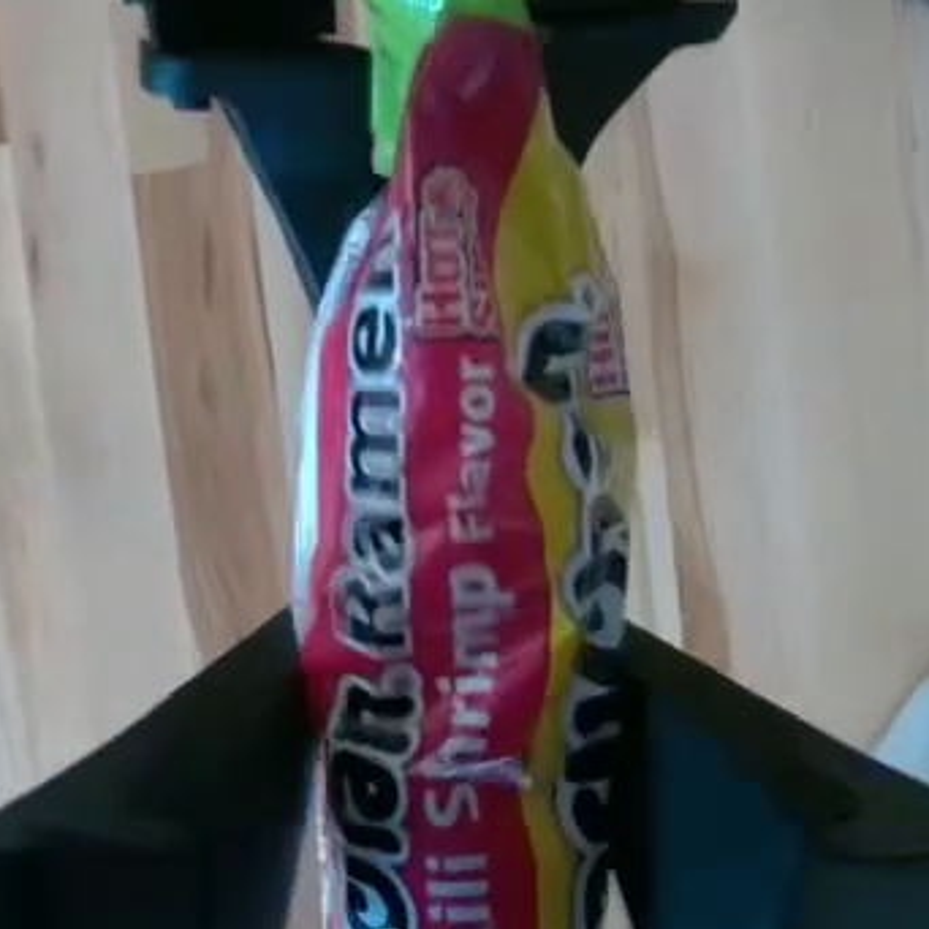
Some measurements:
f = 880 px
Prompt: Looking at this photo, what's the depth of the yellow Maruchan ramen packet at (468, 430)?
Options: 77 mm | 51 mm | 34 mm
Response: 77 mm

